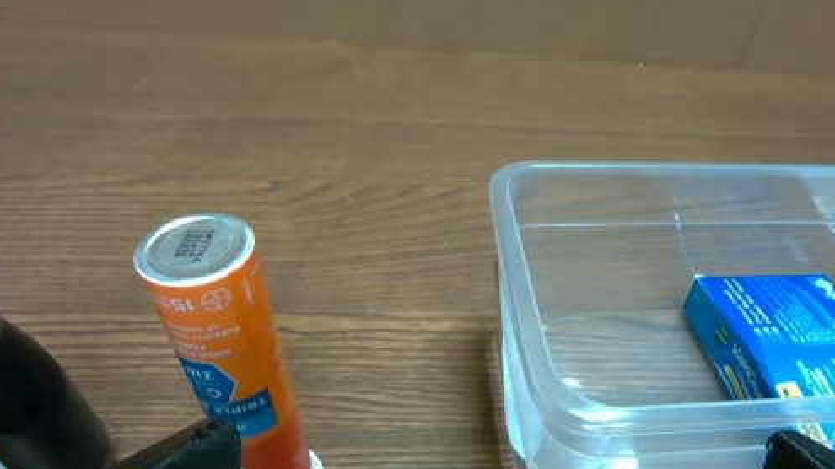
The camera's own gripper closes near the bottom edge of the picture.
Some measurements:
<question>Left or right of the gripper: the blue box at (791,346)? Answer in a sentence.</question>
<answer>The side of the gripper that the blue box at (791,346) is on is the right.</answer>
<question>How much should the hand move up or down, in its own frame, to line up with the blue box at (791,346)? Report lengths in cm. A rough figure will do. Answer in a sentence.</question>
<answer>The up/down offset of the blue box at (791,346) from the tool axis, in the gripper's frame, is 8 centimeters down.</answer>
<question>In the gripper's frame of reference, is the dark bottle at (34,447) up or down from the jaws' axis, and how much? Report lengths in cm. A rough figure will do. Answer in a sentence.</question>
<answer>For the arm to point straight at the dark bottle at (34,447), its up/down shift in the gripper frame is 6 centimeters down.</answer>
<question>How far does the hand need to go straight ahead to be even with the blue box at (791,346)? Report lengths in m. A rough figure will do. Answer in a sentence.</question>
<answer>In the gripper's forward direction, the gap from the tips to the blue box at (791,346) measures 0.15 meters.</answer>
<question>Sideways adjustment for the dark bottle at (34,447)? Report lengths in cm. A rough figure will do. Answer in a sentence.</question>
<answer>The left-right offset of the dark bottle at (34,447) with respect to the end effector is 15 centimeters to the left.</answer>
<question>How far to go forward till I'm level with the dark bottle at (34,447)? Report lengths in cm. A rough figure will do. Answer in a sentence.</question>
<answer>The approach depth from the fingertips to the dark bottle at (34,447) is about 6 centimeters.</answer>
